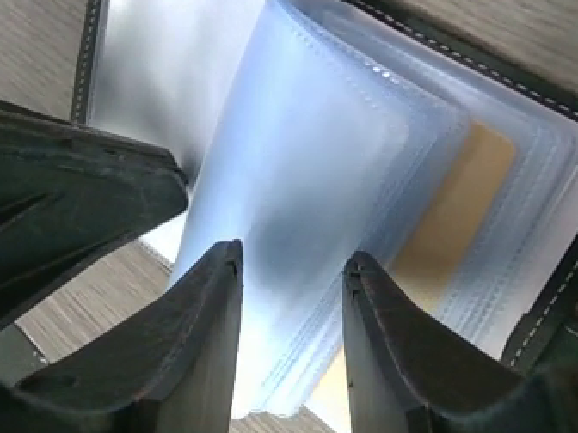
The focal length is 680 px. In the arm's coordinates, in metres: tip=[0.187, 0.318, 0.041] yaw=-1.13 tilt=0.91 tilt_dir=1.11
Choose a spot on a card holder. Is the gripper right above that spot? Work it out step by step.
Card holder: at (565, 256)
Spot straight below the gripper: (313, 251)
Error right in the image ≈ 0.053 m
Error up in the image ≈ 0.006 m
Image right, in the arm's axes = (cos(yaw), sin(yaw)) = (cos(-1.13), sin(-1.13)) = (0.427, -0.904)
Image up, in the arm's axes = (-sin(yaw), cos(yaw)) = (0.904, 0.427)
Move = error right · image right + error up · image up = 0.053 · (0.427, -0.904) + 0.006 · (0.904, 0.427) = (0.028, -0.045) m
New position = tip + move = (0.187, 0.318) + (0.028, -0.045) = (0.215, 0.273) m
Length of the move = √(0.028² + (-0.045)²) = 0.053 m
Lined up (within 0.02 m)? 0.053 ≥ 0.02, so no
